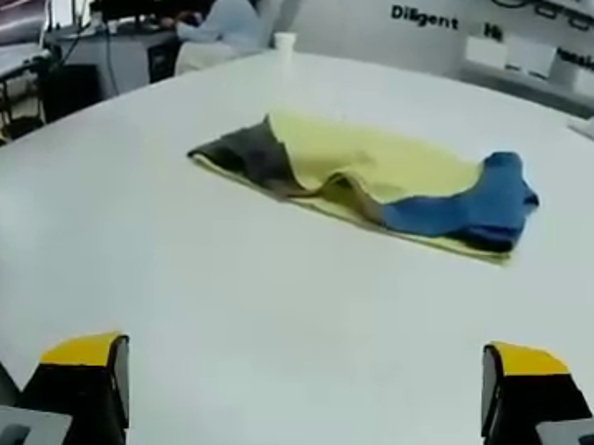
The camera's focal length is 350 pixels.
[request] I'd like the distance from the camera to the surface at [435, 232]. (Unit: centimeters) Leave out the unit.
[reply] 31.8
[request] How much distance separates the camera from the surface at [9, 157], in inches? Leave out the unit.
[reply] 16.2
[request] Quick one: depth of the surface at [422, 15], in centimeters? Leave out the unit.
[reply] 220.6
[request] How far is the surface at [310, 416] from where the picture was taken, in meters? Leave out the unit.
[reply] 0.180
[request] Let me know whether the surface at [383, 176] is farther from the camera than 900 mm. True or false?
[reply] false
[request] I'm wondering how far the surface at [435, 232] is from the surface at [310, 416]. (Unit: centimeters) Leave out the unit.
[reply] 21.2
